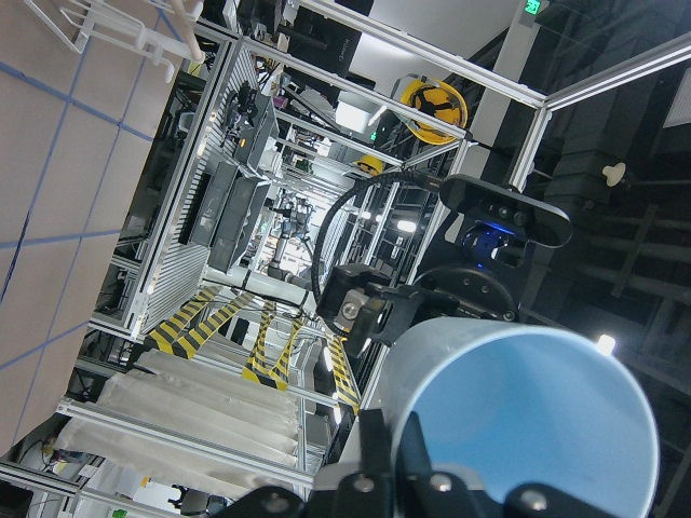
What is the depth value of the surface at (565, 395)? (in cm)
17.9cm.
How far apart are the surface at (483, 372) and the surface at (16, 182) in real space, point to point? (in cm)
76.0cm.
Quick one: depth of the surface at (490, 413)? (in cm)
20.3cm.
distance the surface at (405, 106) and the surface at (114, 322)
(in cm)
131.2cm.
